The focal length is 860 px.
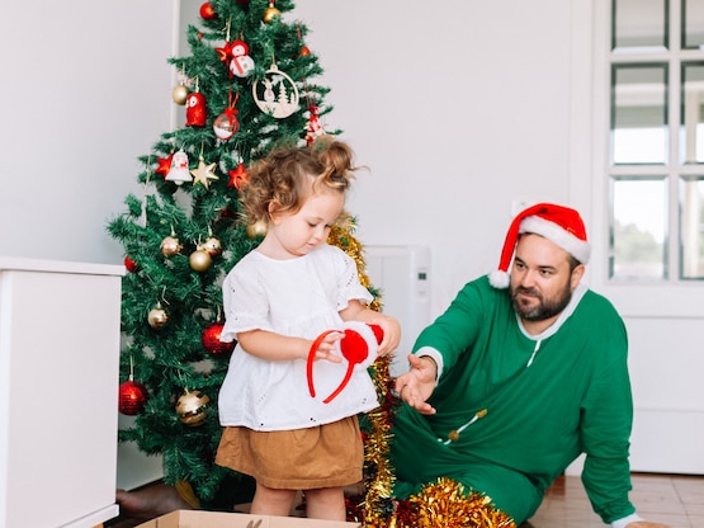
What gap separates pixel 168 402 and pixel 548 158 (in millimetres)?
1852

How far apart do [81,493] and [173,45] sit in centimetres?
159

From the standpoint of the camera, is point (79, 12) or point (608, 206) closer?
point (79, 12)

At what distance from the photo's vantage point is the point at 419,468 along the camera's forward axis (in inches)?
96.9

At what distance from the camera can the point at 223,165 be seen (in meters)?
2.23

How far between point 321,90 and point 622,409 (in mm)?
1152

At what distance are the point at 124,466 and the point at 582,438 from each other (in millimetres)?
1329

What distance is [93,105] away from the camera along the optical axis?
7.78 feet

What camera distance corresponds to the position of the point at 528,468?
237cm

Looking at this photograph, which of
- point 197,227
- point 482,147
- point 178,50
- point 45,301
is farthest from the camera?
point 482,147

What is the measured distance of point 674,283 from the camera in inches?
131

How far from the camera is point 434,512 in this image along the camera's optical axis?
200cm

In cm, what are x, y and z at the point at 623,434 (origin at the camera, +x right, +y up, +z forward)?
(70, -44, 223)

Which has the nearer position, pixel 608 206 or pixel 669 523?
pixel 669 523

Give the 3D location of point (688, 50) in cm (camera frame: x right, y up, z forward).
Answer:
(131, 83, 335)

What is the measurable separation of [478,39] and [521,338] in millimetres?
1474

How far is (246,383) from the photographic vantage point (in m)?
1.70

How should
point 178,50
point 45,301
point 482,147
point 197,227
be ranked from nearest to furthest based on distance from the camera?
point 45,301, point 197,227, point 178,50, point 482,147

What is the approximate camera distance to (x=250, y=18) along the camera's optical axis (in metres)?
2.23

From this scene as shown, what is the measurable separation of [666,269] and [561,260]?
122 cm

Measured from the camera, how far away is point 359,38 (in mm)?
3504

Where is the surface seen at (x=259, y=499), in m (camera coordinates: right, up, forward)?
(-0.18, -0.47, 1.72)

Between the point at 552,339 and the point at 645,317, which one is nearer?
the point at 552,339
